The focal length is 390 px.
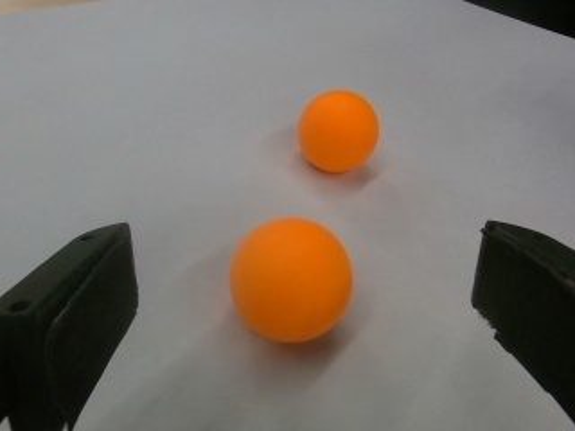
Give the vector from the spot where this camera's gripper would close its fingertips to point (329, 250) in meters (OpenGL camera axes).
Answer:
(0.009, -0.003, -0.004)

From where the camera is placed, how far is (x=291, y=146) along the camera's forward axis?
0.216 meters

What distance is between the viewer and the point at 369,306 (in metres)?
0.150

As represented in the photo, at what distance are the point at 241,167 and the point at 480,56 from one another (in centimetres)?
27.0

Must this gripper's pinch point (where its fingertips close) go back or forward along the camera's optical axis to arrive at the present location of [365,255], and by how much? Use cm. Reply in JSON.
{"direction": "forward", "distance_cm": 5.4}

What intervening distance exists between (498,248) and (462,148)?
17.2 cm

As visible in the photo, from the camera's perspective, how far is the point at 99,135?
0.199m

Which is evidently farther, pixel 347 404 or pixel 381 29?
pixel 381 29

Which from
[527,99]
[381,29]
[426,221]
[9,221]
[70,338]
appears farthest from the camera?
[381,29]

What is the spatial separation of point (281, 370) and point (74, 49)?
252mm

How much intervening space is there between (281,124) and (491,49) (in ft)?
0.828

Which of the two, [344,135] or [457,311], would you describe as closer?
[457,311]

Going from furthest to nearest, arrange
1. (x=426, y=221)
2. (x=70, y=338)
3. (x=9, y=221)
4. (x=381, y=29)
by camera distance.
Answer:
(x=381, y=29) > (x=426, y=221) > (x=9, y=221) > (x=70, y=338)

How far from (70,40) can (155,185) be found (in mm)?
165

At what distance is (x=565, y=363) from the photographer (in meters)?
0.070

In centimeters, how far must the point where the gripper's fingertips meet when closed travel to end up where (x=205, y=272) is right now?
5.2

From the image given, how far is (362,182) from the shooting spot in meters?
0.203

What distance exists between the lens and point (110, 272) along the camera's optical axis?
3.06 inches

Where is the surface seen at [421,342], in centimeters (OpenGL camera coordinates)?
(4.8, -4.6, -14.3)

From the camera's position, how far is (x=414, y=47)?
342mm

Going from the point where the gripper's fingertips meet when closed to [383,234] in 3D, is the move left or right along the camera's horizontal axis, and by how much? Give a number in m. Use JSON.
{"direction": "right", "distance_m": 0.040}

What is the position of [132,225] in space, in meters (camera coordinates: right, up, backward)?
(-0.065, -0.004, -0.161)

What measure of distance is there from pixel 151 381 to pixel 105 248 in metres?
0.061

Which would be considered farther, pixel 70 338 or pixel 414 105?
pixel 414 105

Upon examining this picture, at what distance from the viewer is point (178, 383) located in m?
0.120

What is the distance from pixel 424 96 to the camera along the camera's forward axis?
0.924 ft

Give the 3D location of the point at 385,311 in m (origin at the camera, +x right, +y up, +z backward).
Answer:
(0.037, -0.036, -0.150)
